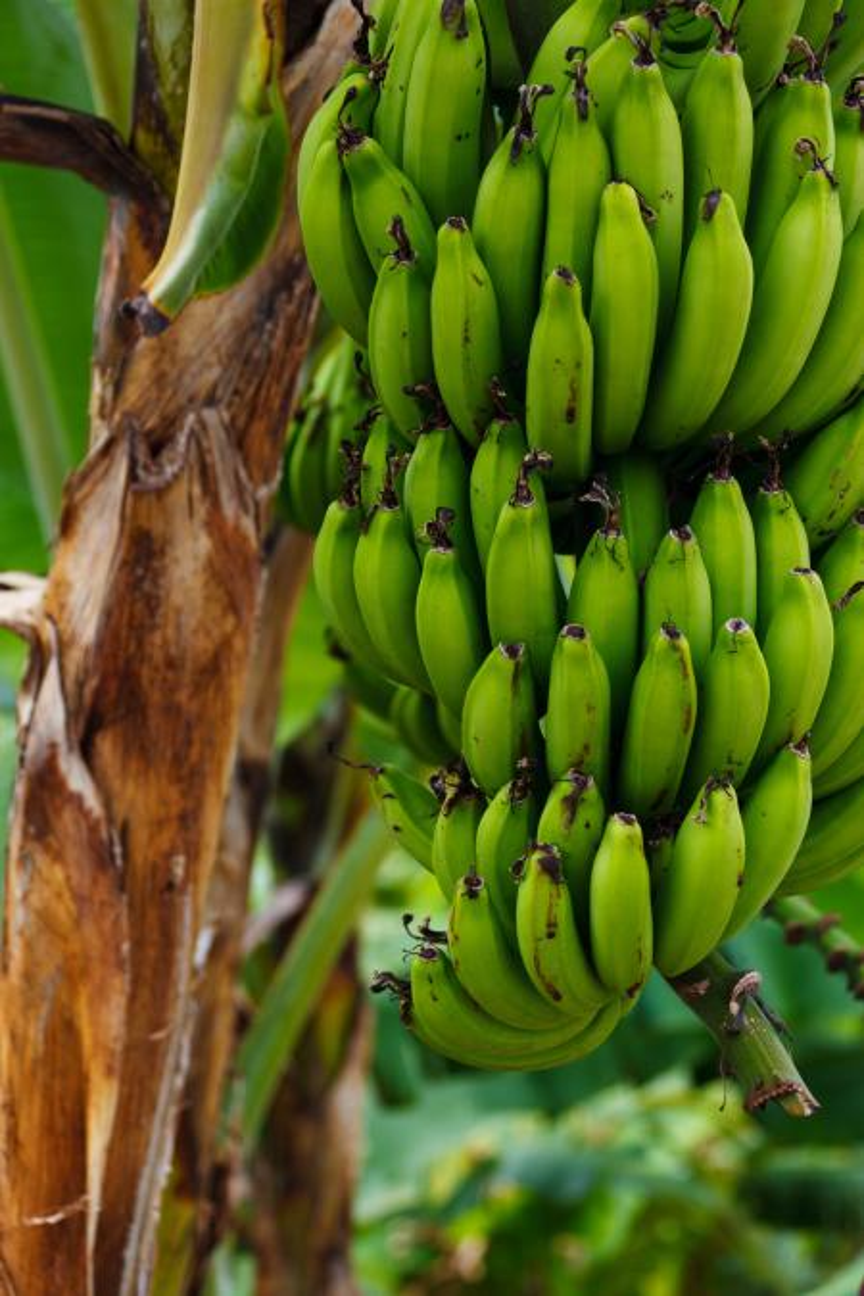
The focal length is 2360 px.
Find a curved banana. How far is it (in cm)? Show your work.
Pixel: (621, 315)
Edges: (617, 454), (626, 185)
Span in pixels = √((626 − 617)² + (454 − 185)²) = 269 px
Real span ≈ 14.4 cm
Depth = focal length × real span ÷ span in pixels = 2360 × 14.4 ÷ 269 = 126.3 cm
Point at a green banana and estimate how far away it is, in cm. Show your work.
Pixel: (651, 164)
Edges: (636, 37), (663, 336)
Span in pixels = √((663 − 636)² + (336 − 37)²) = 300 px
Real span ≈ 16.0 cm
Depth = focal length × real span ÷ span in pixels = 2360 × 16.0 ÷ 300 = 125.9 cm
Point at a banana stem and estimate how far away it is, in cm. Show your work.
Pixel: (745, 1035)
Edges: (697, 964), (799, 1116)
Span in pixels = √((799 − 697)² + (1116 − 964)²) = 183 px
Real span ≈ 9.5 cm
Depth = focal length × real span ÷ span in pixels = 2360 × 9.5 ÷ 183 = 122.5 cm
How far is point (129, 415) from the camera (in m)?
1.58
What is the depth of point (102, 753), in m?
1.58
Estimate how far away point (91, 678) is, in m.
1.58
